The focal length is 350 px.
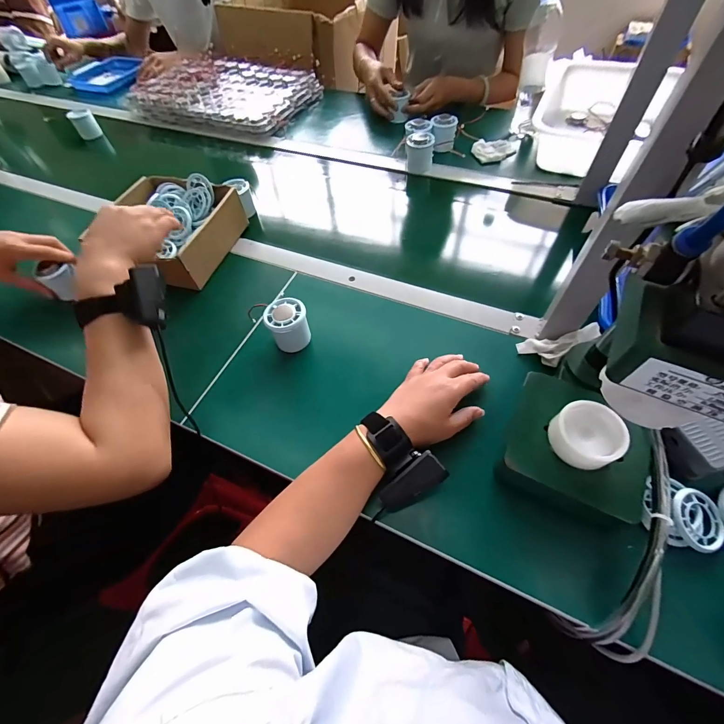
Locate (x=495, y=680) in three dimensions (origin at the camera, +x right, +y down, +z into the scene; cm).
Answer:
(11.7, 27.9, 30.3)

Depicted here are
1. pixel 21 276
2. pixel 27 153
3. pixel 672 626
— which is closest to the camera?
pixel 672 626

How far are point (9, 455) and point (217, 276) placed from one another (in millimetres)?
393

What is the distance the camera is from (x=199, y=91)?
934 millimetres

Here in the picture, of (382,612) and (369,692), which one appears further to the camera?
(382,612)

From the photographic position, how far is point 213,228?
0.569m

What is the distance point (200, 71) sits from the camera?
3.207ft

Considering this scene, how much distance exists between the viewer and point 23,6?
1.663 m

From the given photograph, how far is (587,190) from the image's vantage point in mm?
613

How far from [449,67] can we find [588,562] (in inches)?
42.65

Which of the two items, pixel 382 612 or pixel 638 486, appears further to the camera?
pixel 382 612

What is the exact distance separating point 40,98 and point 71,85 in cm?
16.6

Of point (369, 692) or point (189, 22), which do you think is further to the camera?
point (189, 22)

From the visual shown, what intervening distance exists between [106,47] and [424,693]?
2010mm

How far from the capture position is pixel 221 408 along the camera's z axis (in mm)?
454

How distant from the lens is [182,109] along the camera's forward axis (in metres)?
0.892

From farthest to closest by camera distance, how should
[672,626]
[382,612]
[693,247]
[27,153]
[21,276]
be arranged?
1. [27,153]
2. [21,276]
3. [382,612]
4. [672,626]
5. [693,247]

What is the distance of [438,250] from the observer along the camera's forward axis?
1.121 m

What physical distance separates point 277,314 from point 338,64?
1.048m

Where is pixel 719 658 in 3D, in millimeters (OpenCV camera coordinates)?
(311, 257, 300)

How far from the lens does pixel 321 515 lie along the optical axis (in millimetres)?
336

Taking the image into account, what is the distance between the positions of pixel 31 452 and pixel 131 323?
151mm

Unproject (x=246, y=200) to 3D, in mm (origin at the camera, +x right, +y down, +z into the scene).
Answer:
(-223, -310, 664)
